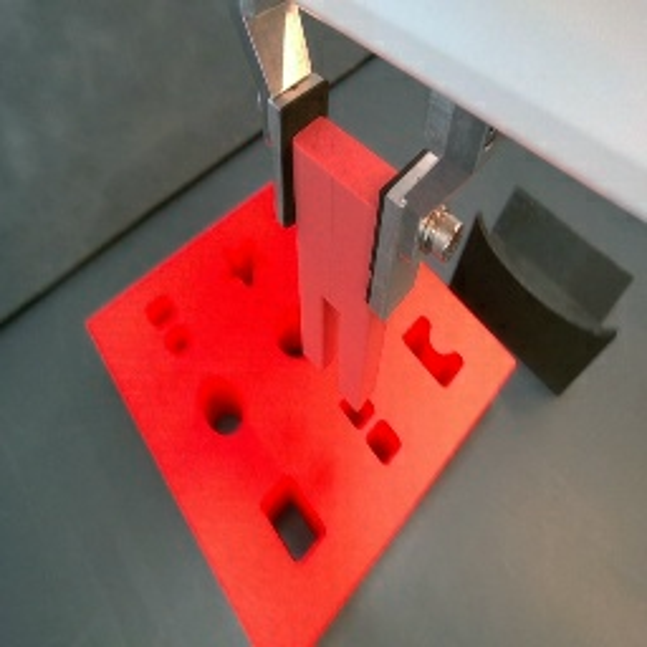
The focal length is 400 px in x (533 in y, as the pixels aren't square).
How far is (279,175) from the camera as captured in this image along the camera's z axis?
0.444 feet

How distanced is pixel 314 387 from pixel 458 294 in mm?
173

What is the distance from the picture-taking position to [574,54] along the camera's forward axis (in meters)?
0.062

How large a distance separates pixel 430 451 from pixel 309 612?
10.7 cm

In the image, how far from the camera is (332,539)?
0.779 ft

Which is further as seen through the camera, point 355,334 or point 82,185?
point 82,185

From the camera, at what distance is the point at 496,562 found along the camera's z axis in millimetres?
280

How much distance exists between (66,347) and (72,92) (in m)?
0.174

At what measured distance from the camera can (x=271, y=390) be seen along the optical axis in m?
0.276

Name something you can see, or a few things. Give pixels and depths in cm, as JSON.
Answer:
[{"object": "fixture", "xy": [554, 286], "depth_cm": 37.8}, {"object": "block", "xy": [279, 405], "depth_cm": 27.2}, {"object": "peg", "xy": [337, 253], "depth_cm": 13.8}]

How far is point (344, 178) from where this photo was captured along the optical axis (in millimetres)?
120

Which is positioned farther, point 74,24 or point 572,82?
point 74,24

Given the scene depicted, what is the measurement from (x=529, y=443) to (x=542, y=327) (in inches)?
2.81

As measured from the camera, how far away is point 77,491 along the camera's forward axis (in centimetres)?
29.2

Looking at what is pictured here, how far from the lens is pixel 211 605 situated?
0.265m

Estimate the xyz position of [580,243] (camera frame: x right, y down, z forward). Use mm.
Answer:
(250, -59, 372)

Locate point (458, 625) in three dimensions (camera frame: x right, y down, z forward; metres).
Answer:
(0.096, 0.151, 0.263)

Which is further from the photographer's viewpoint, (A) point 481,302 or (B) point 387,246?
(A) point 481,302
